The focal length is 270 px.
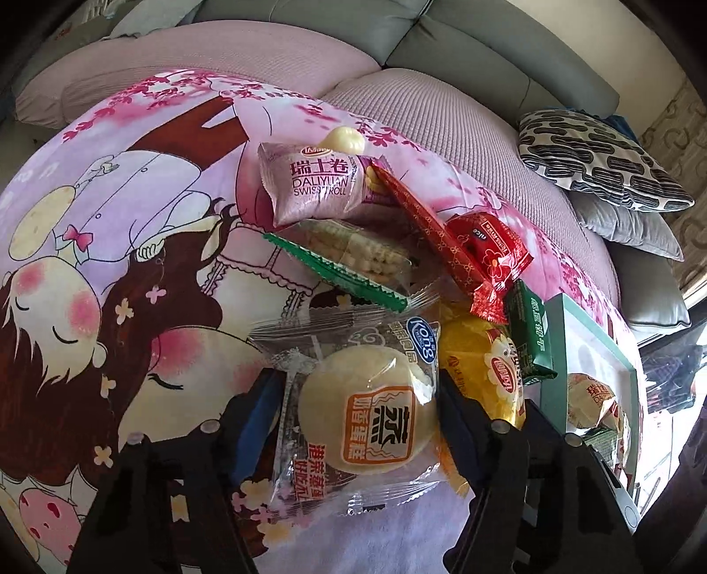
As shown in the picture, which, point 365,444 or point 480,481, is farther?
point 365,444

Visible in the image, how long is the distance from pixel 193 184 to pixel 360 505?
0.626 feet

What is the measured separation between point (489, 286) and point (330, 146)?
0.452 ft

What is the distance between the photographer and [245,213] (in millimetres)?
143

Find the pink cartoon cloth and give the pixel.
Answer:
[110, 247]

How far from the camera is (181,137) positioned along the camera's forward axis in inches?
5.69

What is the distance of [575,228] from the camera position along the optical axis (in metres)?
0.359

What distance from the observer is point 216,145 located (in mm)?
153

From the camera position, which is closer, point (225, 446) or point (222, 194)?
point (225, 446)

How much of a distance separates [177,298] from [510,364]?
170mm

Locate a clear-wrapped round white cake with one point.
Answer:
[363,410]

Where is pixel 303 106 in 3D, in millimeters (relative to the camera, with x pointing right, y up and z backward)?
(-51, 206, -224)

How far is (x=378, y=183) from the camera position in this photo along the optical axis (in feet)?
0.515

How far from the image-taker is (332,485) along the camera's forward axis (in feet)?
0.283

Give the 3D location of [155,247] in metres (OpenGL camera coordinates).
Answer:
(-0.105, 0.031, -0.115)

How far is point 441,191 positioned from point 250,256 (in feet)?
0.602

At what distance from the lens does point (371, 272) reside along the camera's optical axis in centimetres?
11.3

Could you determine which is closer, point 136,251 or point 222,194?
point 136,251

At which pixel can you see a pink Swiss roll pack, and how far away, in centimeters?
[313,186], 13.6 centimeters

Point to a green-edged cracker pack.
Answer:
(348, 261)

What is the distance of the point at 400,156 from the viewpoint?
9.09 inches
